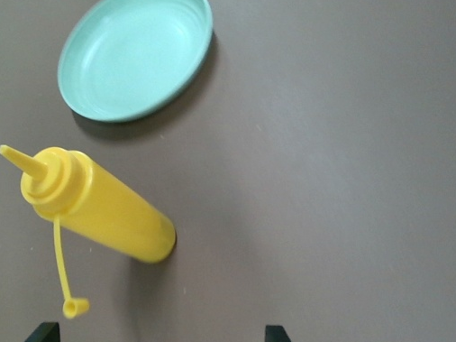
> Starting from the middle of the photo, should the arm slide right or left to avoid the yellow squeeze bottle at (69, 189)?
right
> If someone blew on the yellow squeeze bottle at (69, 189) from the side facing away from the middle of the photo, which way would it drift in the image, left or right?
right
